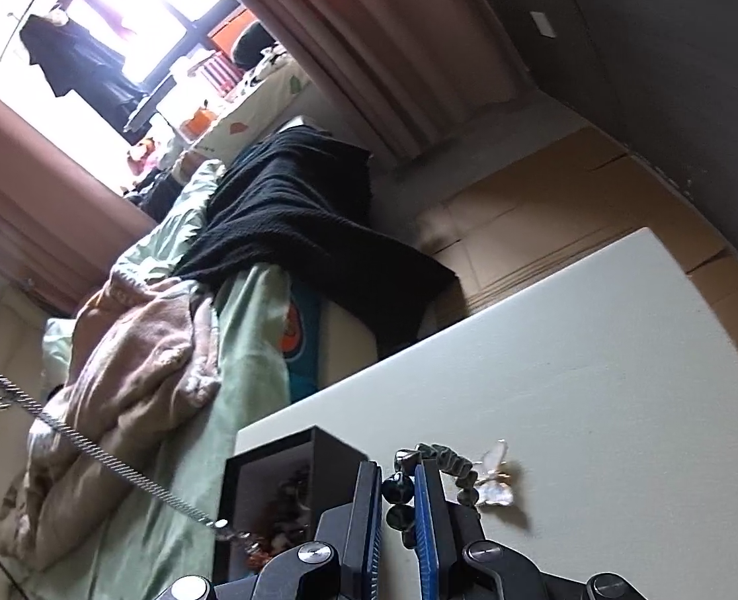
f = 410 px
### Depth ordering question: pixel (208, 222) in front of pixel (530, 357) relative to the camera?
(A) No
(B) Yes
(A) No

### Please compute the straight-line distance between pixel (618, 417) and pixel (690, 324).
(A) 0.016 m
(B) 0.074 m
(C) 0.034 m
(B) 0.074 m

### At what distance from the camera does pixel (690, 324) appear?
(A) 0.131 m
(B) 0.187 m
(B) 0.187 m

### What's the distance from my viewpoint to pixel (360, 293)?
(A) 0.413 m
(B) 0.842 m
(B) 0.842 m

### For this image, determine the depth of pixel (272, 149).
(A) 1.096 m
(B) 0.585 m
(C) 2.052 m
(A) 1.096 m

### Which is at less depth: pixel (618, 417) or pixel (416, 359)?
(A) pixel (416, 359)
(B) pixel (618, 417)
(B) pixel (618, 417)

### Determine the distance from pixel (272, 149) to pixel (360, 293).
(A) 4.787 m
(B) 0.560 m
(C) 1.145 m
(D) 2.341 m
(B) 0.560 m

